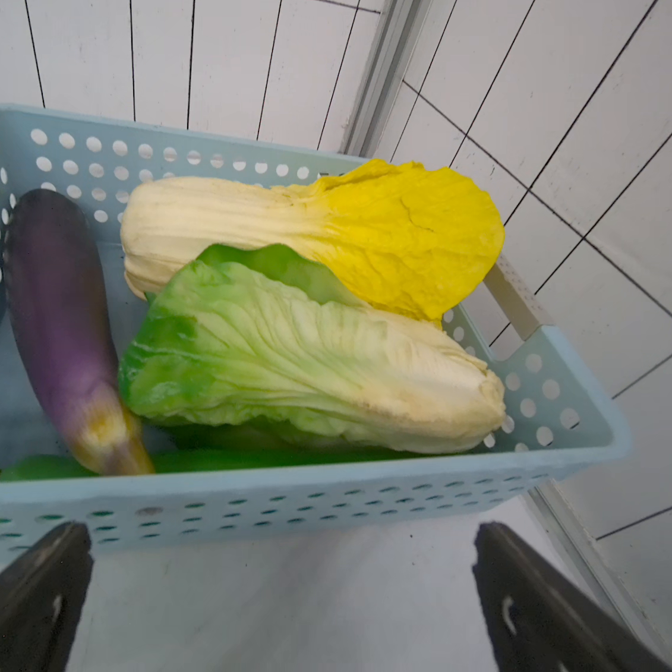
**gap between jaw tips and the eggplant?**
The eggplant is 136 millimetres away.

